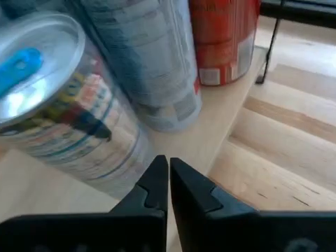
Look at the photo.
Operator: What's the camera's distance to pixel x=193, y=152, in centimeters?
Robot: Looks like 19.3 cm.
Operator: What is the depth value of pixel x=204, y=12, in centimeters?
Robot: Pixel x=204, y=12 sits about 14.2 cm away.
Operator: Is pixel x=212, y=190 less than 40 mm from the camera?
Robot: No.
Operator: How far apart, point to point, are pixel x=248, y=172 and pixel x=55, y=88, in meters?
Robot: Around 0.192 m, point to point.
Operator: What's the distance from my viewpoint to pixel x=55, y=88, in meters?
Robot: Maybe 0.077 m.
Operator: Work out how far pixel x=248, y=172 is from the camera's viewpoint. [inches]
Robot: Roughly 8.6 in.
